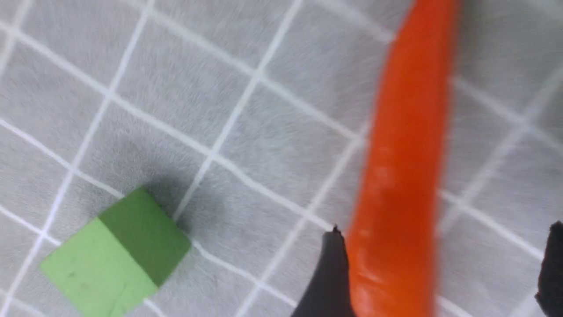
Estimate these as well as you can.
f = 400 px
Q: Is the carrot at 403,176 more distant from the camera than 100 mm? Write 1 for yes and 0 for no.
A: 1
Q: Has point 104,60 got more than 400 mm of space between it and the camera? Write 1 for yes and 0 for no.
A: 0
Q: i need the depth for point 265,299
Use mm.
A: 192 mm
Q: How much distance separates the camera from point 82,187 in mm?
A: 197 mm
Q: Say the depth of point 367,240. Use mm.
A: 154 mm
Q: Would point 79,126 be more than 300 mm from the camera in this shot? Write 1 for yes and 0 for no.
A: 0
Q: Quick one: depth of point 463,84 in mm?
A: 166 mm
